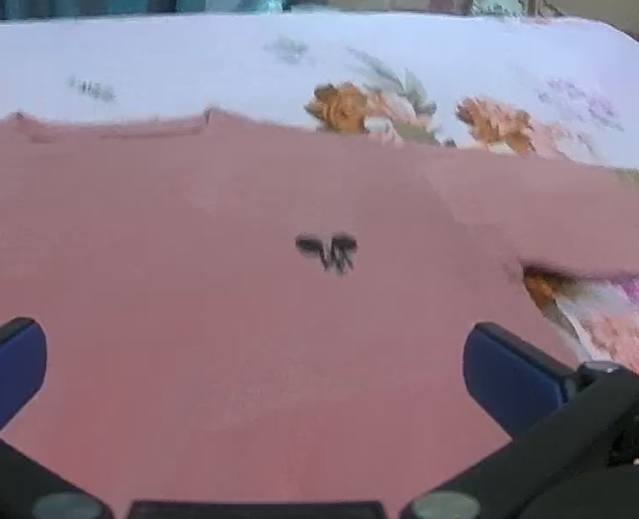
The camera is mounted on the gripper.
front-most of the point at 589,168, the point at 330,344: the point at 330,344
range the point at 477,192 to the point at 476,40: 37.8 cm
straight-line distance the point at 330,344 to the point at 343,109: 30.9 cm
